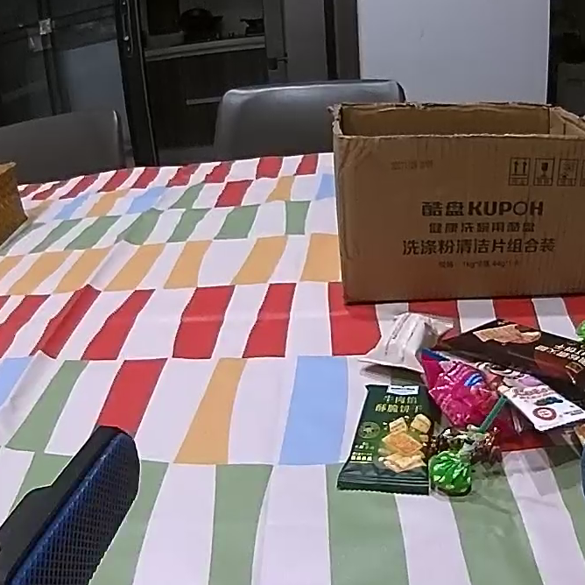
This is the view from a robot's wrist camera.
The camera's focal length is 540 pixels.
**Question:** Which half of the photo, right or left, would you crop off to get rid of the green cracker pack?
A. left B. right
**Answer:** B. right

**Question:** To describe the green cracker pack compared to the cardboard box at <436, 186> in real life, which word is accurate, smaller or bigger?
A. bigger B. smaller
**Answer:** B. smaller

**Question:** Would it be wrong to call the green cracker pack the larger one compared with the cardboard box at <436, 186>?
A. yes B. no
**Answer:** A. yes

